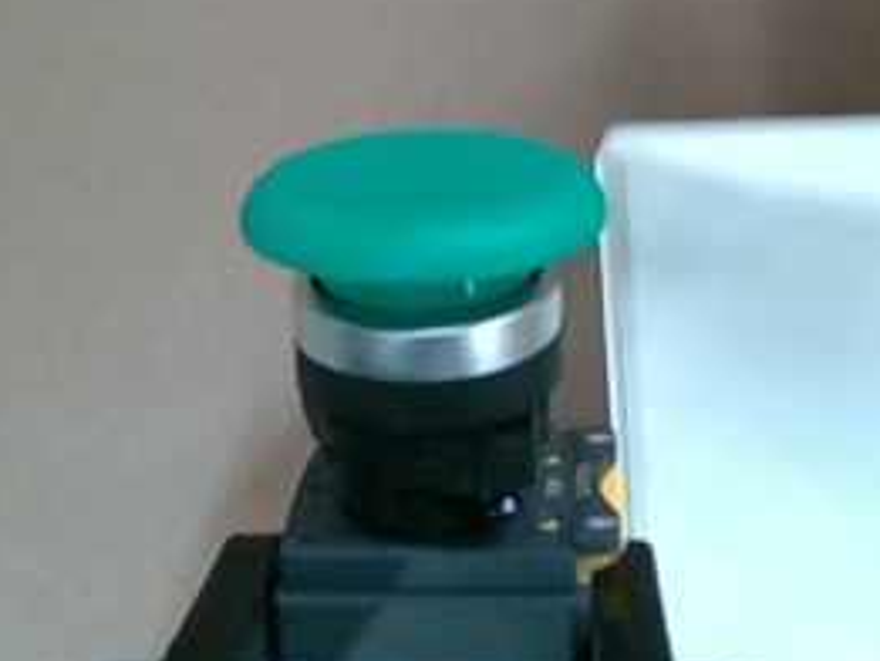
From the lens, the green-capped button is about five inches away.
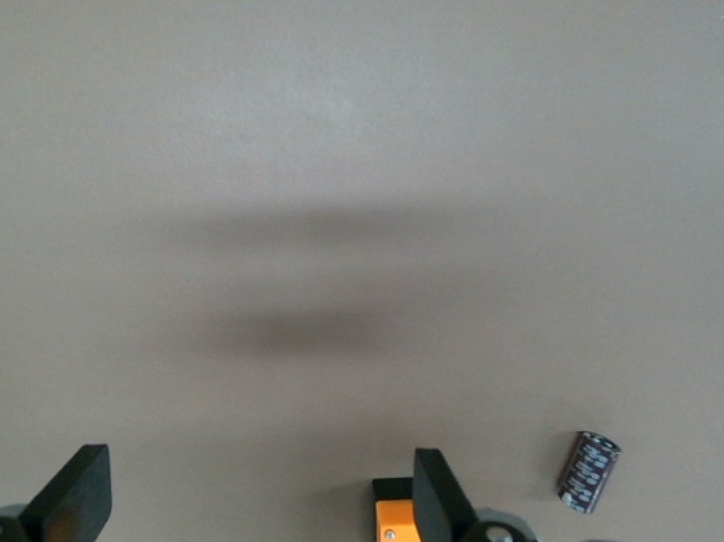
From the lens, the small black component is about seventeen inches away.
